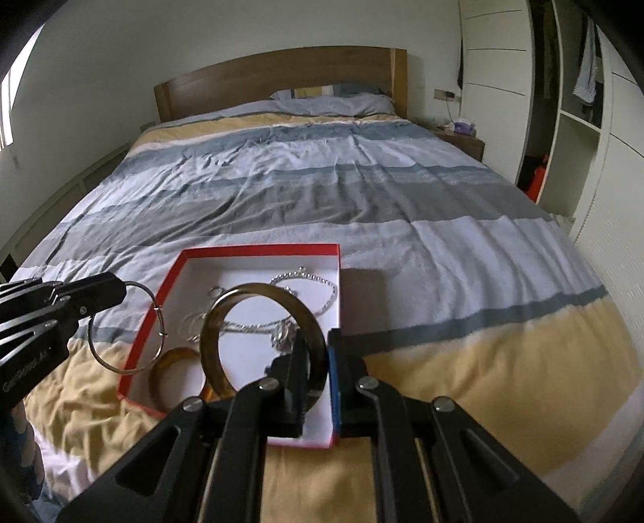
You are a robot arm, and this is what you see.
- Work out which of the spot at pixel (522, 213) and the spot at pixel (456, 264) is closer to the camera.
= spot at pixel (456, 264)
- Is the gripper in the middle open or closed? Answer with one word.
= Closed
- What depth does the camera see the spot at pixel (270, 301) at? (Unit: mm) Digits only.
= 270
- If I'm looking through this camera, how far away is the spot at pixel (320, 213)? (Unit: mm) Digits only.
= 389
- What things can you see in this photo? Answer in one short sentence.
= I can see a bed with striped bedding, a wooden headboard, a red-edged white box, bangles, a silver chain, black grippers, a bedside table and a white wardrobe.
- Identify whichever of the red box near (258, 250) and the spot at pixel (211, 78) lies farther from the camera.
= spot at pixel (211, 78)
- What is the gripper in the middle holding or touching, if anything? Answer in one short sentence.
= It is holding a gold-coloured bangle.
